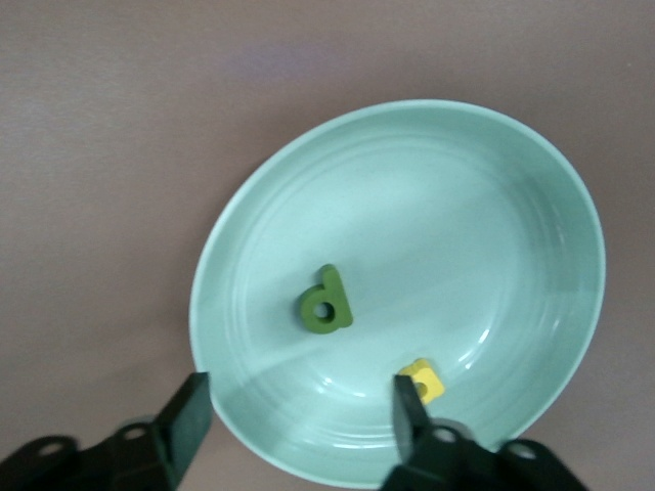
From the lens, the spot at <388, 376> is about 21.9 cm away.
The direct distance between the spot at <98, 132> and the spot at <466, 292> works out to 19.0 cm.
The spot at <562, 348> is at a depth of 21.1 cm.
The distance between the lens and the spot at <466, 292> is 21.1 cm.
